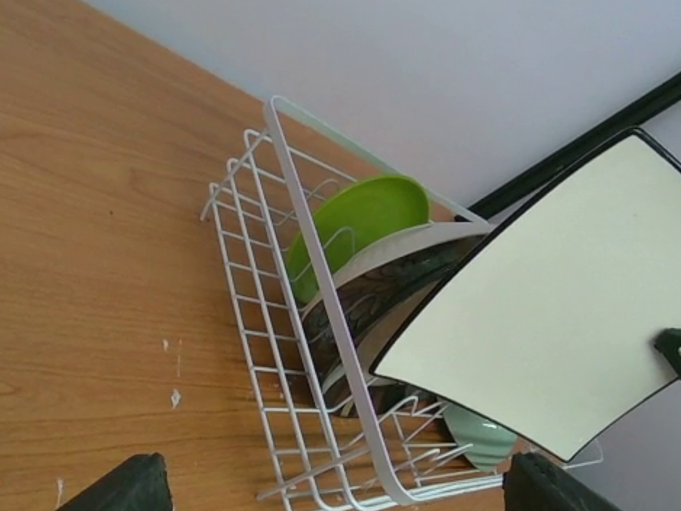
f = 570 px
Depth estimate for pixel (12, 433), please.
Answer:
around 27.5 centimeters
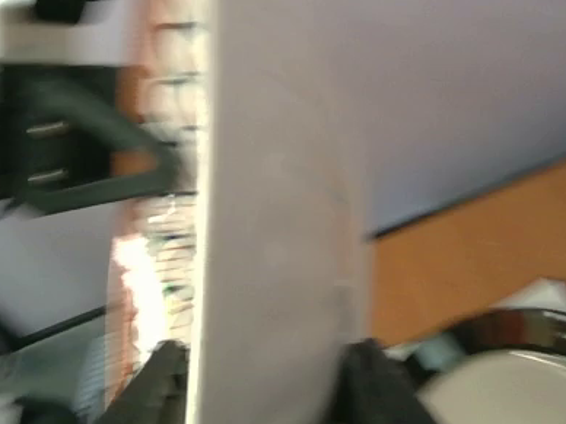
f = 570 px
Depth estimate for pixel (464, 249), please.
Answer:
around 58.8 centimeters
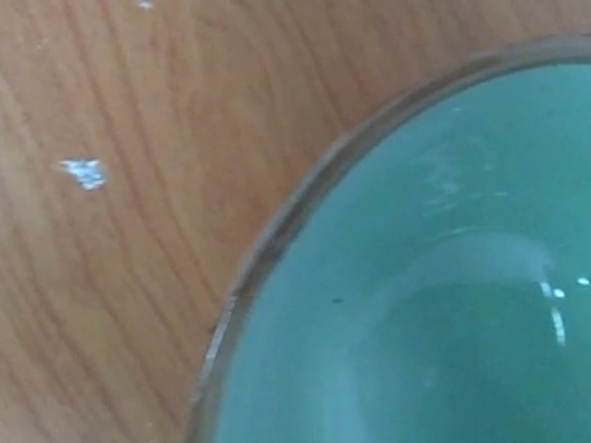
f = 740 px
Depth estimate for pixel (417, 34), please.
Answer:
around 15.9 centimeters
